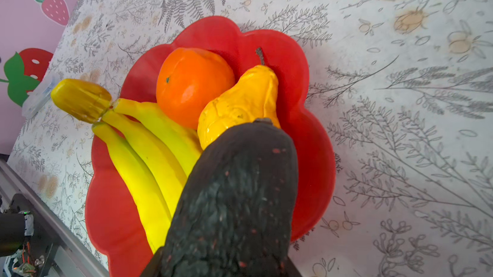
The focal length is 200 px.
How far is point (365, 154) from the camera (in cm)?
15.6
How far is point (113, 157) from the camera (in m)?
0.209
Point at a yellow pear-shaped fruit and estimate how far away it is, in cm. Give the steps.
Position in the image: (240, 105)
Edges: (200, 115), (277, 94)
Span in pixels = √((277 − 200)² + (115 − 94)²) = 80 px
Actual span ≈ 6.2 cm
Distance = focal length × actual span ÷ span in pixels = 200 × 6.2 ÷ 80 = 15.5 cm
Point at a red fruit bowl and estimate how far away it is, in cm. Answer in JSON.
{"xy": [318, 168], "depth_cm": 12.7}
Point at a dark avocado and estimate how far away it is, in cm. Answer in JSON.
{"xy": [231, 205], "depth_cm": 7.0}
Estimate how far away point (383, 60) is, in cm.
16.6
